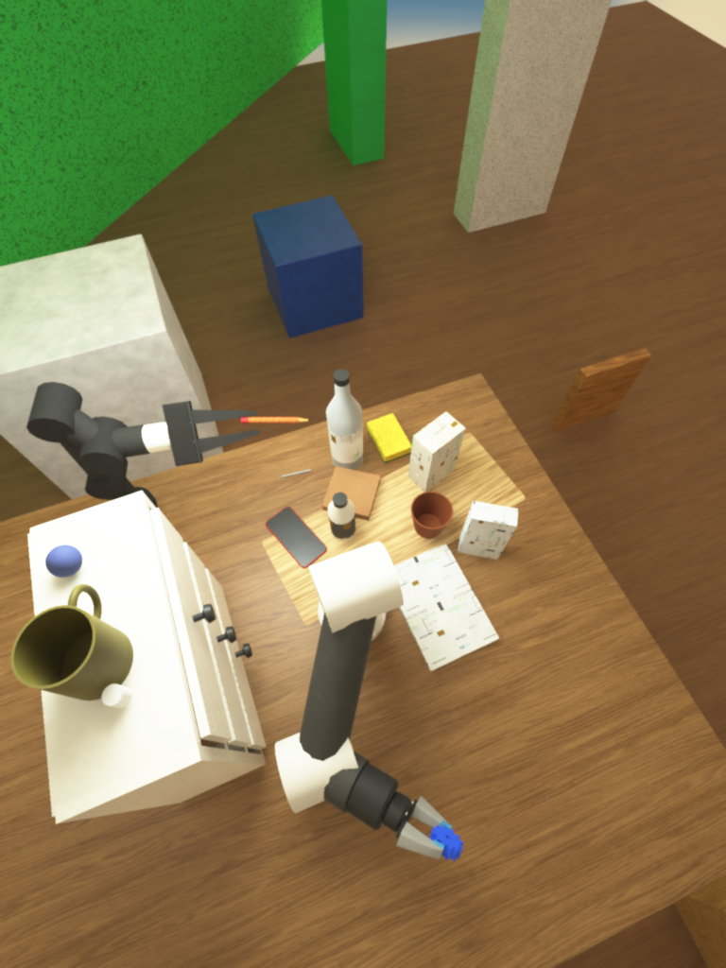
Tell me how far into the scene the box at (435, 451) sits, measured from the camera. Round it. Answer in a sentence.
From the lens, the box at (435, 451) is about 104 cm away.
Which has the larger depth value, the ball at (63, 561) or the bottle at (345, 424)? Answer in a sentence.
Ranking the ball at (63, 561) and the bottle at (345, 424) by depth, the farther comes out as the bottle.
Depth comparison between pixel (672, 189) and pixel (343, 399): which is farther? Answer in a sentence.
Of pixel (672, 189) and pixel (343, 399), the more remote from the camera is pixel (672, 189).
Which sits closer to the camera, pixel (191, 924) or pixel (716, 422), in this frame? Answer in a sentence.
Looking at pixel (191, 924) and pixel (716, 422), the camera sits closer to pixel (191, 924).
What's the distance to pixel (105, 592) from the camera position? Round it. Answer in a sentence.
From where the picture was taken, pixel (105, 592) is about 66 cm away.
